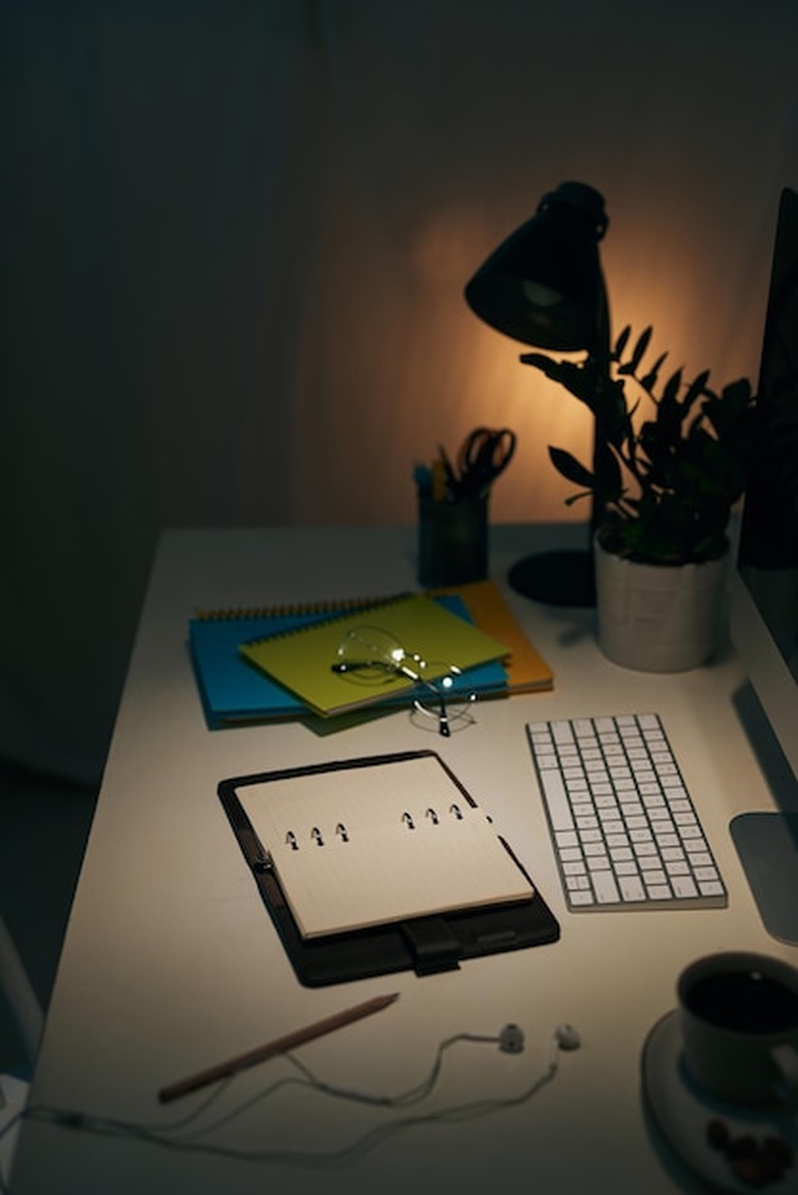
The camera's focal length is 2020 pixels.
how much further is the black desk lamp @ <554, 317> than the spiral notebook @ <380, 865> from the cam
0.40 m
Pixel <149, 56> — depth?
2.37 m
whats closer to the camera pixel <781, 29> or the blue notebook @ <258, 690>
the blue notebook @ <258, 690>
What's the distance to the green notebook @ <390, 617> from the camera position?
1.91 m
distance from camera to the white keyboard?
1.59 m
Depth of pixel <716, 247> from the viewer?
2.47 m
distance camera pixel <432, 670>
1.80 m
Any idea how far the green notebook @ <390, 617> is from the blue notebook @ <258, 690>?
0.19 m
